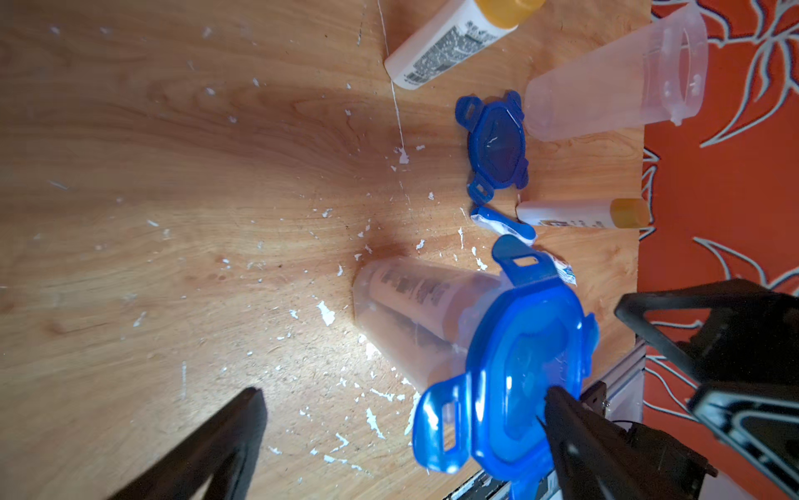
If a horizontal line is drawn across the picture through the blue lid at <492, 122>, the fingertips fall below it.
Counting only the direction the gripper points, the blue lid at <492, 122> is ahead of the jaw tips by 0.252 m.
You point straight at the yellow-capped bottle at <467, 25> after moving 0.037 m right and 0.120 m up.
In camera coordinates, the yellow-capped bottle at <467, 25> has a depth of 0.162 m.
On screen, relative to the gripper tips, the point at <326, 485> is lower.
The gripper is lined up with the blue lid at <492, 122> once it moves 0.093 m right and 0.060 m up.
